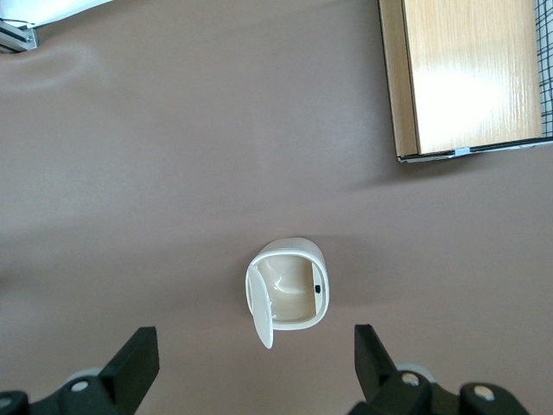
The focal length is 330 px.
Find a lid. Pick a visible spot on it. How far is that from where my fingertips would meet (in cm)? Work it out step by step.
Where the fingertips would meet: pixel (259, 322), depth ≈ 15.5 cm
Lid: pixel (257, 289), depth ≈ 53.7 cm
Ahead = object depth - fingertip depth = 53.7 - 15.5 = 38.2 cm
Right of the fingertips ≈ -2.6 cm
Down from the fingertips ≈ 7.7 cm
Straight-line distance = √(ahead² + right² + down²) = √(38.2² + (-2.6)² + 7.7²) = 39.1 cm
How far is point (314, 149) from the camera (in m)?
0.64
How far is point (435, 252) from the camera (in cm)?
62.8
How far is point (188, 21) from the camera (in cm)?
63.9
